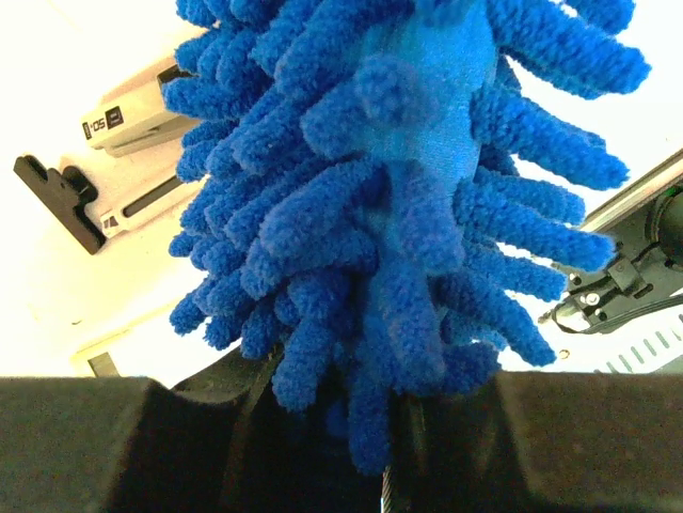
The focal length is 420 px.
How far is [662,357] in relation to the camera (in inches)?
13.08

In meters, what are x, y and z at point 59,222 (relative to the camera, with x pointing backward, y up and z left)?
(-0.365, 0.029, 0.248)

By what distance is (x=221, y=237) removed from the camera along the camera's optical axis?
92 mm

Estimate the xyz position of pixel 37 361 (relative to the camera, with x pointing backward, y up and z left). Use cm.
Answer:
(-38.4, -9.8, 28.2)

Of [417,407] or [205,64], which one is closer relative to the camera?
[417,407]

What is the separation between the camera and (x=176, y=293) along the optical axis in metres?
0.36

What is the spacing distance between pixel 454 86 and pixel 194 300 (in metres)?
0.07

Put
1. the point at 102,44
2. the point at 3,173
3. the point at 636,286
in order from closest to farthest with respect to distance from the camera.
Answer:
1. the point at 636,286
2. the point at 102,44
3. the point at 3,173

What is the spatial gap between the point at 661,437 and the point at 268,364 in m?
0.07

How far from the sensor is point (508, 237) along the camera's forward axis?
88 millimetres

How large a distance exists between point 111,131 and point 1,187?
143 mm

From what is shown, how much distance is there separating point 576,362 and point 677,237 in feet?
0.39

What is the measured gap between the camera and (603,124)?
31.6cm

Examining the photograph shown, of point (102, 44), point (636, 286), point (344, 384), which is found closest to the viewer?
point (344, 384)

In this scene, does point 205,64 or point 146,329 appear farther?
point 146,329

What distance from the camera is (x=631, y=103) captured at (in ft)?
1.02

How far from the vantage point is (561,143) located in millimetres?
77

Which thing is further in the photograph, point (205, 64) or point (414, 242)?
point (205, 64)

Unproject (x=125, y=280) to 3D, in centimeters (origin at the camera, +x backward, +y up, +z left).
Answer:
(-36.6, -2.1, 19.0)

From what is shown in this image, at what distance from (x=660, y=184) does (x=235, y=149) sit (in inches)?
14.01

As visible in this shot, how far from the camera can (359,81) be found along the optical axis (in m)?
0.07

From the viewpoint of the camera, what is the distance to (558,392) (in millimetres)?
34

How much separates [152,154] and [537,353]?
0.34 meters
